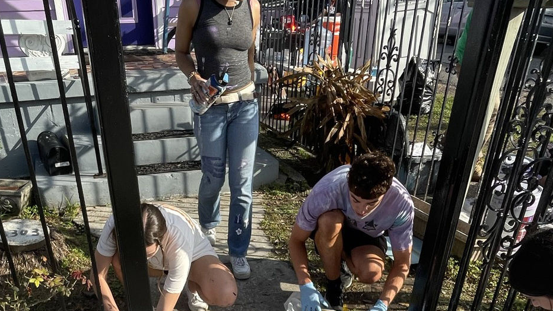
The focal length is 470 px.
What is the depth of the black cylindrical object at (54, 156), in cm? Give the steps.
Edge pixels: (48, 131), (56, 175)
Physical span ≈ 33.4 cm
Apparent span = √((56 − 48)² + (175 − 131)²) = 45 px
Depth = focal length × physical span ÷ apparent span = 470 × 33.4 ÷ 45 = 348.8 cm
